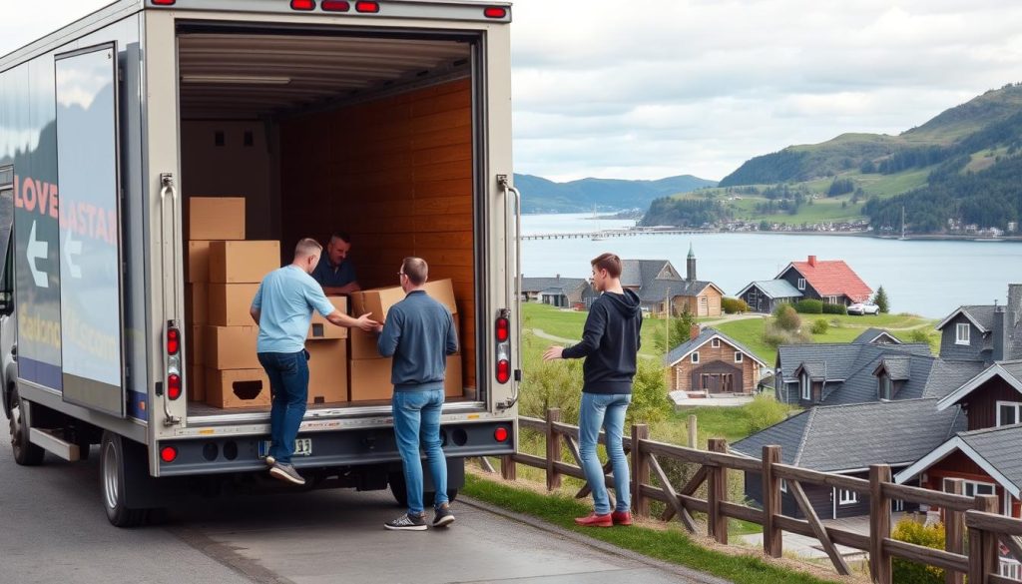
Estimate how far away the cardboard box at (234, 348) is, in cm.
933.6
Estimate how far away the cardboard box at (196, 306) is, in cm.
972.7
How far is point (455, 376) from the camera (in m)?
9.90
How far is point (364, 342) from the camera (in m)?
9.70
